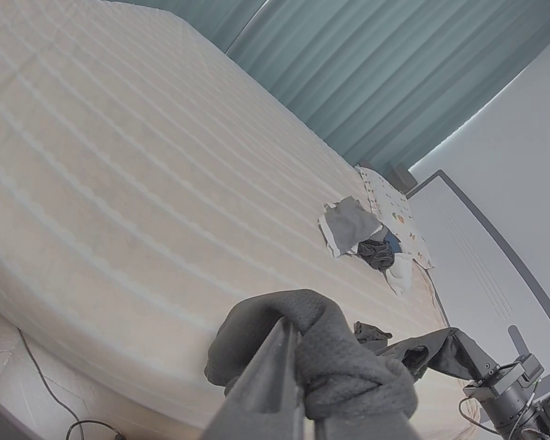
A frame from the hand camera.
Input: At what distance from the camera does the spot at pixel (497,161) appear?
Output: 1.074m from the camera.
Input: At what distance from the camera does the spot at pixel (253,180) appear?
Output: 0.638m from the camera.
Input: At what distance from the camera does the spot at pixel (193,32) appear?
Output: 1.107m from the camera.
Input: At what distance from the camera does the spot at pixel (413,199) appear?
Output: 1.553m from the camera.
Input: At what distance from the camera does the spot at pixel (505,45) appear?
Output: 1.033m from the camera.
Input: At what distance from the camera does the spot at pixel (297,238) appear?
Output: 0.614m from the camera.
